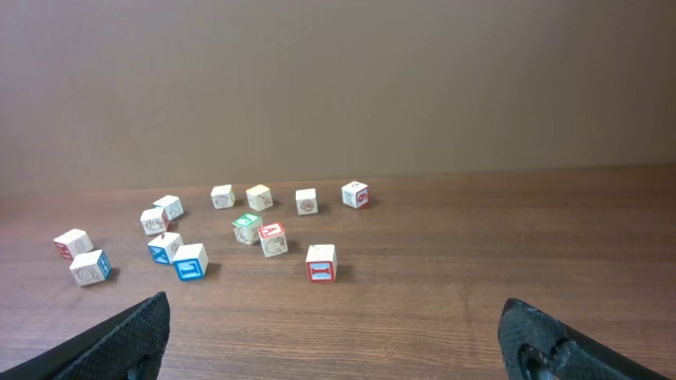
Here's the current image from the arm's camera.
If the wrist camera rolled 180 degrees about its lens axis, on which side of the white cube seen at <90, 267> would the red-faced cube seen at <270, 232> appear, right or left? Left
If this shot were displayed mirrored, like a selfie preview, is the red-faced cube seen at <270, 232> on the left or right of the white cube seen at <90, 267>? Left
